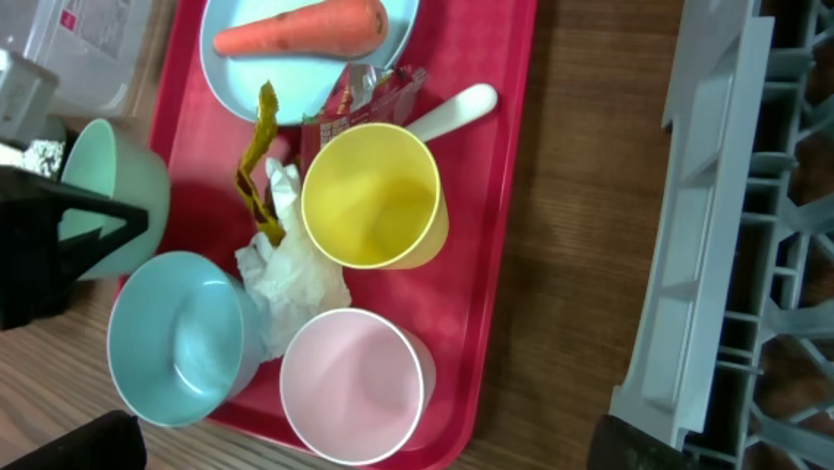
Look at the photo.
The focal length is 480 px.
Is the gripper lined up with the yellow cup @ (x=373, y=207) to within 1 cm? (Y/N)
N.
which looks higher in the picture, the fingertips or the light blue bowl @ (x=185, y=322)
The light blue bowl @ (x=185, y=322).
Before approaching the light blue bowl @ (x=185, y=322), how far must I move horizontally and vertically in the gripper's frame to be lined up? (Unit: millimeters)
142 mm to the left / 129 mm down.
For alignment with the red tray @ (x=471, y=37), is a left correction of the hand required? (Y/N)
N.
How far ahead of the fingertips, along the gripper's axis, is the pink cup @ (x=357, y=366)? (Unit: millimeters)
180 mm.
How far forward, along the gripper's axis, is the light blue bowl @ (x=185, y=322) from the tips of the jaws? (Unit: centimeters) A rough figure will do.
25 cm.
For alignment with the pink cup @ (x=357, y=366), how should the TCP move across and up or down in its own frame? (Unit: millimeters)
3 mm to the left / 118 mm down.
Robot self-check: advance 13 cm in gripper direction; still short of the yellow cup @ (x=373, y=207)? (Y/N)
Y.
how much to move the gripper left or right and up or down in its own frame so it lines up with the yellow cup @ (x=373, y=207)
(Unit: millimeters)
7 mm to the right / 25 mm down.
